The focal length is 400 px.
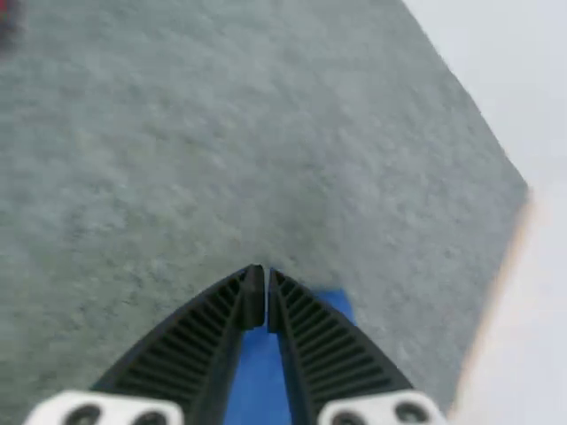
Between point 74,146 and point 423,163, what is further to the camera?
point 423,163

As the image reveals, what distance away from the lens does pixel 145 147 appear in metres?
0.28

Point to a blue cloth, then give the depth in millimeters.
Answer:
(256,382), 302 millimeters

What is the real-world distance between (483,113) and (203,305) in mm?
463

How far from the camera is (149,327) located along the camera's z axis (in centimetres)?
28.2

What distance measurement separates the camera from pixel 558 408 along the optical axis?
16.40 inches

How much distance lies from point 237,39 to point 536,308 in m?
0.46

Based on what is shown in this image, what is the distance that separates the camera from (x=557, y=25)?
34.7cm

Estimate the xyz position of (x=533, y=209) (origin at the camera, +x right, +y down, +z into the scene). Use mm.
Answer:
(345, 0, 549)

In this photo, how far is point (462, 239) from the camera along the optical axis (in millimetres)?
492

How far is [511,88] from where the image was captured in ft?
1.39

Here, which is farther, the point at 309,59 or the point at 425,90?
the point at 425,90

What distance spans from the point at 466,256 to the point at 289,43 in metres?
0.34

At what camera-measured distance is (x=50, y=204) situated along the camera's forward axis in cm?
25.0

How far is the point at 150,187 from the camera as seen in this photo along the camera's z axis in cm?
28.3

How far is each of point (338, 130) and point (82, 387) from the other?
29.1 cm

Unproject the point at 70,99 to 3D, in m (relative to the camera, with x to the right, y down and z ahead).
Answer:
(-0.133, -0.070, 0.257)

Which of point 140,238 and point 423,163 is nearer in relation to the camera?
point 140,238
